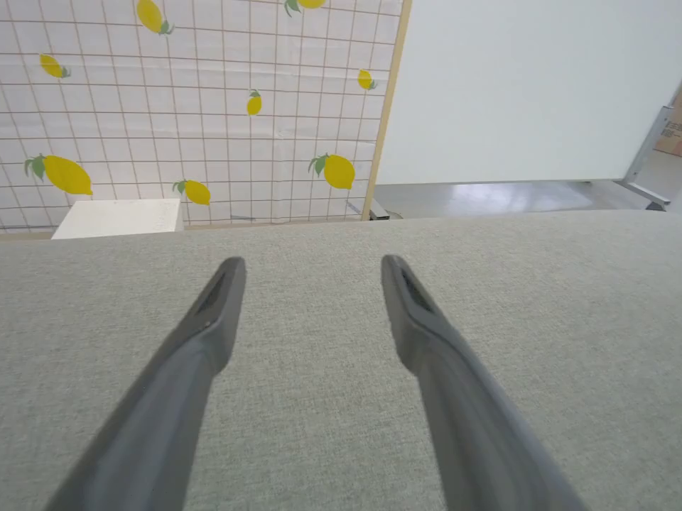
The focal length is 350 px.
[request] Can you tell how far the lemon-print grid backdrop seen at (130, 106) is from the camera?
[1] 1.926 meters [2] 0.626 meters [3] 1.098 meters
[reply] [2]
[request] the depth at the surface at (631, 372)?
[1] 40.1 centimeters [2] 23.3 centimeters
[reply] [2]
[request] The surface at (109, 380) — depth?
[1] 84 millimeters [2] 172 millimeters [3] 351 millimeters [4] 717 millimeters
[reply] [2]
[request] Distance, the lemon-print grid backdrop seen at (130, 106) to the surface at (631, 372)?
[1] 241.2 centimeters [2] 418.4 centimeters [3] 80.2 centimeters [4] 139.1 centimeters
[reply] [3]
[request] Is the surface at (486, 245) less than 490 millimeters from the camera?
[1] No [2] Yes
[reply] [2]
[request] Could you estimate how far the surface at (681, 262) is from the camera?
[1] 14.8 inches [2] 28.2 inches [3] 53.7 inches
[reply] [1]
